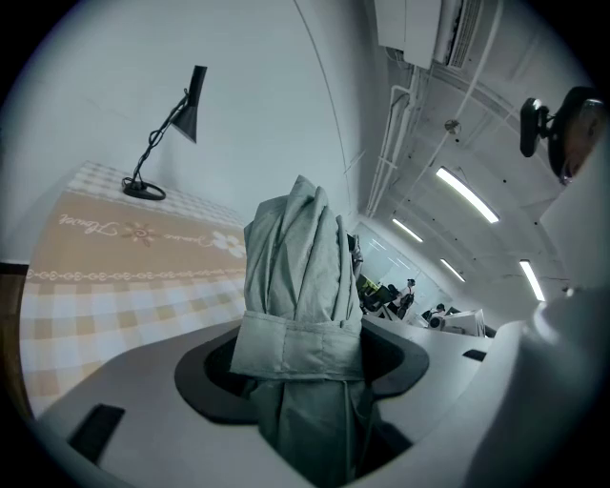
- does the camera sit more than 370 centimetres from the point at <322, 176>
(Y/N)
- N
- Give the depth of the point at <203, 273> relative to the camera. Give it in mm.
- I'd estimate 347 millimetres.
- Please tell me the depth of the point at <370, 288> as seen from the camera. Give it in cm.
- Looks like 365.3 centimetres.
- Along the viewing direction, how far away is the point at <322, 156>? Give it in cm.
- Close to 161.8 centimetres.
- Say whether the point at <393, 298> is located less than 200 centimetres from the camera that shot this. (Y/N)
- N
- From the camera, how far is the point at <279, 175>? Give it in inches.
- That's 51.8 inches.
